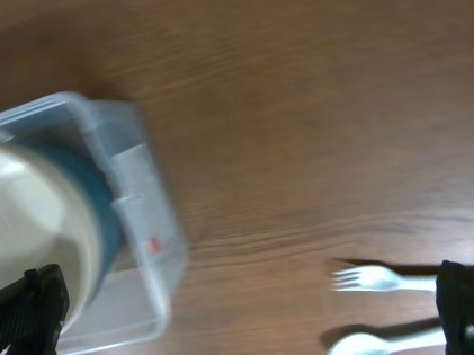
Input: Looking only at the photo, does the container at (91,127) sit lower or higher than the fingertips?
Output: Higher
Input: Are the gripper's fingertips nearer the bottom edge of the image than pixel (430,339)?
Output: No
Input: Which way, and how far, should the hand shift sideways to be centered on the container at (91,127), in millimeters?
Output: Left by 99 mm
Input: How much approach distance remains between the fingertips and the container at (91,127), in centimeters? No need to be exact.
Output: 15 cm
